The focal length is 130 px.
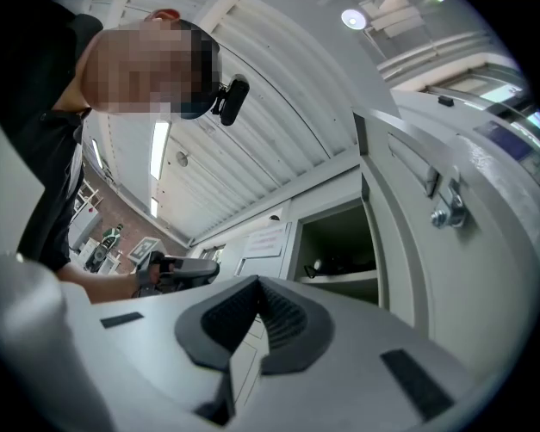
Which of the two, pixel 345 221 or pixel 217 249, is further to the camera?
pixel 217 249

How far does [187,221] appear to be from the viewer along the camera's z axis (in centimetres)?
317.2

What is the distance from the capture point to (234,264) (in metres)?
0.624

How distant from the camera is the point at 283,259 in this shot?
1.400ft

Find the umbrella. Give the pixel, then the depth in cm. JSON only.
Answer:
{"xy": [324, 268], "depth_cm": 33.1}

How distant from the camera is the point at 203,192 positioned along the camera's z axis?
2148mm

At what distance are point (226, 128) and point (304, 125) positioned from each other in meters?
0.860

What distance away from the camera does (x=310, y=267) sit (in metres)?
0.344

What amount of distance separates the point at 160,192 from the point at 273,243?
10.809 ft

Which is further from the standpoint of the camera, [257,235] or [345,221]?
[257,235]

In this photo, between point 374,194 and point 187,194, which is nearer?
point 374,194

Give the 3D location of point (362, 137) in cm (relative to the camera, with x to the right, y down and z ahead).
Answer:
(20.1, -16.9, 22.4)

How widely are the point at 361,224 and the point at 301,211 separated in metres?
0.874

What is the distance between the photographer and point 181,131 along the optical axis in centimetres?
133.5

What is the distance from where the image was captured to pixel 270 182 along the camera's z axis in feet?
5.539

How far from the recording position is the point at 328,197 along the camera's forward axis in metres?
1.126

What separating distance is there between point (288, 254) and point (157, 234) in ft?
15.373

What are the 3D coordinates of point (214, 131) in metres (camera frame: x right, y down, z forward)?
(-0.656, -1.011, 1.305)
